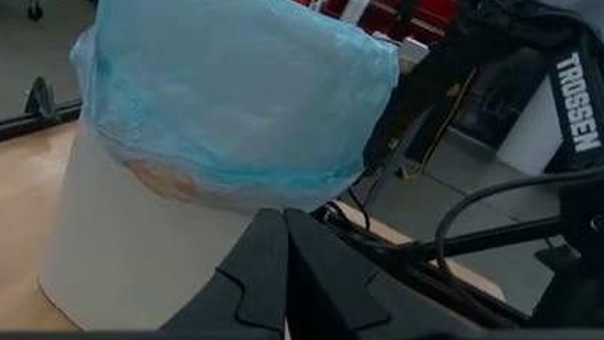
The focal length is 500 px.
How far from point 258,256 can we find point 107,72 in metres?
0.238

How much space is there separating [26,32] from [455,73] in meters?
3.646

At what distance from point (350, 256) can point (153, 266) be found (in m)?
0.273

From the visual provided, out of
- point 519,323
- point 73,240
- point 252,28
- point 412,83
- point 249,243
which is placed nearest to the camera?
point 249,243

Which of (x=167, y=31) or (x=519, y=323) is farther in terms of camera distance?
(x=519, y=323)

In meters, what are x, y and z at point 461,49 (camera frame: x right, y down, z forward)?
(0.172, -0.132, 0.557)

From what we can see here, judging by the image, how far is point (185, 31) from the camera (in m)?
0.264

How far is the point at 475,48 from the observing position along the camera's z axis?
548 millimetres

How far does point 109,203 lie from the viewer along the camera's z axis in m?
0.313

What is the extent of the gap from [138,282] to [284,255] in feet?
0.922

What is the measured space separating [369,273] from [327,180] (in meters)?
0.232

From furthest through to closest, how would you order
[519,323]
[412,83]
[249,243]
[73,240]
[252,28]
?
[519,323] → [412,83] → [73,240] → [252,28] → [249,243]

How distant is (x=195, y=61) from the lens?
0.268m

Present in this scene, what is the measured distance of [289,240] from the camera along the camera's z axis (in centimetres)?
9.0

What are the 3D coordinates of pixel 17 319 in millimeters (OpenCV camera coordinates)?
(-214, 113, 353)

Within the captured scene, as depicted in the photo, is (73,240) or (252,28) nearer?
(252,28)

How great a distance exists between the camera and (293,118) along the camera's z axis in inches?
11.25

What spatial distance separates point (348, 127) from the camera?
292mm

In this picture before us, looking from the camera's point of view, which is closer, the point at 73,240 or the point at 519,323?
the point at 73,240

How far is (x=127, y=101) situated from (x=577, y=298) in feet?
1.252

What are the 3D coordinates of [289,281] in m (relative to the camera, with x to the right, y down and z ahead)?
(-0.002, 0.019, 0.085)

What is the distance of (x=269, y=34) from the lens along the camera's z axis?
0.263 meters

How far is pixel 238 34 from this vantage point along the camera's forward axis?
263 millimetres
